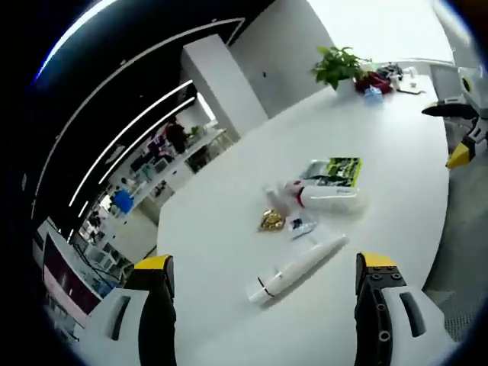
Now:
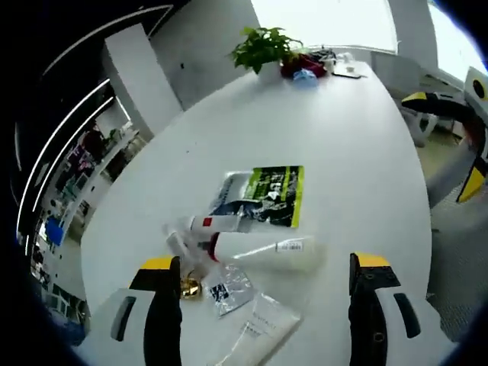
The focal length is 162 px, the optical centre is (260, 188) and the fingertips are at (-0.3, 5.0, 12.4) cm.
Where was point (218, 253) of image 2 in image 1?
[303, 196]
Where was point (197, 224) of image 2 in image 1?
[289, 184]
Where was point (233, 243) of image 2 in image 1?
[312, 191]
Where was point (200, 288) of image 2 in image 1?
[283, 222]
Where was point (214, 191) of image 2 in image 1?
[301, 170]
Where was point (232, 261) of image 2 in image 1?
[310, 203]
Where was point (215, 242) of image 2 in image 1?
[301, 192]
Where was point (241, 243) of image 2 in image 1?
[317, 191]
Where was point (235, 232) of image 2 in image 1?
[315, 186]
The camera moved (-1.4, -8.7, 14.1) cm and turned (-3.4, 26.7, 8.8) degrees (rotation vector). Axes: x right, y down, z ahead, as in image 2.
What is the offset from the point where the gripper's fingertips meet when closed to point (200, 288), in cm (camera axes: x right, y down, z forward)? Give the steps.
Match in image 1: (283, 222)
Lens distortion: too large to triangulate
Estimated depth ≈ 18.9 cm
Right of the camera ≈ -8.7 cm
Down from the camera ≈ 14.5 cm
From the fingertips = (right, down, depth) - fingertips = (-8.7, 14.5, 18.9) - (-0.3, 5.0, 12.4) = (-8.4, 9.5, 6.5) cm
Between the fingers? no
